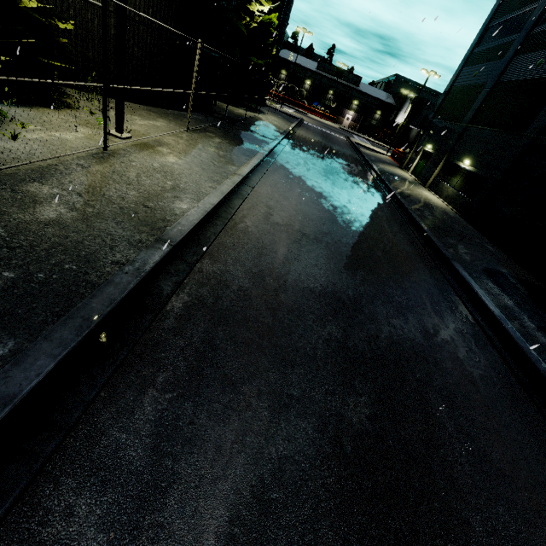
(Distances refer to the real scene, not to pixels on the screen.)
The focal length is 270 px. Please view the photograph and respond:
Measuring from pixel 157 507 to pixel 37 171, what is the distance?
6.22 metres

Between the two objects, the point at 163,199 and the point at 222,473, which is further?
the point at 163,199

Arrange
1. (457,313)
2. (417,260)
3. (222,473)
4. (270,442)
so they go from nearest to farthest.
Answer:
(222,473) < (270,442) < (457,313) < (417,260)

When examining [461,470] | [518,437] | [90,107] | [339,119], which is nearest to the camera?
[461,470]

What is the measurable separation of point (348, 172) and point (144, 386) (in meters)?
17.7

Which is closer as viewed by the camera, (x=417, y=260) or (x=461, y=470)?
(x=461, y=470)

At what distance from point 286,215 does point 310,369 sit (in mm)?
5299

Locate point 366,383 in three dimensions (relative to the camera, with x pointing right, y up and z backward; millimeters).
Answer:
(1362, -1611, -3980)

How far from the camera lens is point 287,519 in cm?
242

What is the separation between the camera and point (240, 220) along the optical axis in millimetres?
6848

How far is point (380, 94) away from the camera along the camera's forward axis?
67.4 meters

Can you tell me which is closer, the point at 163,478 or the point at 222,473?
the point at 163,478

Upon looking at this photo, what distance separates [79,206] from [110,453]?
4692mm

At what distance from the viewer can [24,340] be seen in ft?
10.1

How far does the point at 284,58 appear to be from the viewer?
202 feet

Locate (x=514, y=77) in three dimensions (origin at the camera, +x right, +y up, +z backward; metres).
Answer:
(15.86, 12.89, -17.97)

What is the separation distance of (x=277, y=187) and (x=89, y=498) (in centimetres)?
950

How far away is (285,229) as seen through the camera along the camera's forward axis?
7.30m

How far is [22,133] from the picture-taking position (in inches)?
252

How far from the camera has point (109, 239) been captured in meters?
4.93

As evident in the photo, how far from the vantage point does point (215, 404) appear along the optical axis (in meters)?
3.01

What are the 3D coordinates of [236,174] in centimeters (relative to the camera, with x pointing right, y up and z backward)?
(-116, 315, -873)

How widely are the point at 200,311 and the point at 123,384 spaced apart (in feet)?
4.55
